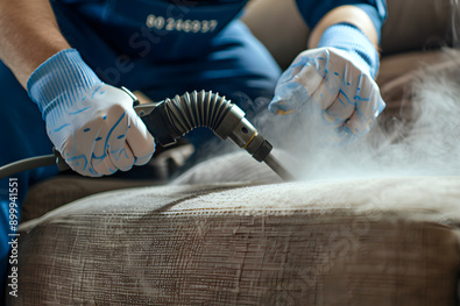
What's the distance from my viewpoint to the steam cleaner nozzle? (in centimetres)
Around 89.9 cm.
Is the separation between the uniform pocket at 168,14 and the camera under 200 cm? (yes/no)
Yes.
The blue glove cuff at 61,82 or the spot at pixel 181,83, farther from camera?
The spot at pixel 181,83.
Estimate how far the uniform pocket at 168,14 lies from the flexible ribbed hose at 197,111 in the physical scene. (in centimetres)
Around 38.6 cm.
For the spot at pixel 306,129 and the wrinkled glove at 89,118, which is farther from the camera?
The spot at pixel 306,129.
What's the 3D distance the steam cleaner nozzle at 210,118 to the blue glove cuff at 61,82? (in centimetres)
Around 18.1 cm.
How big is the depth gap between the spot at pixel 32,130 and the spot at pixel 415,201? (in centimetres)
Around 39.9 cm.
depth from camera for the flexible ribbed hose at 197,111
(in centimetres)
Around 89.0 cm.
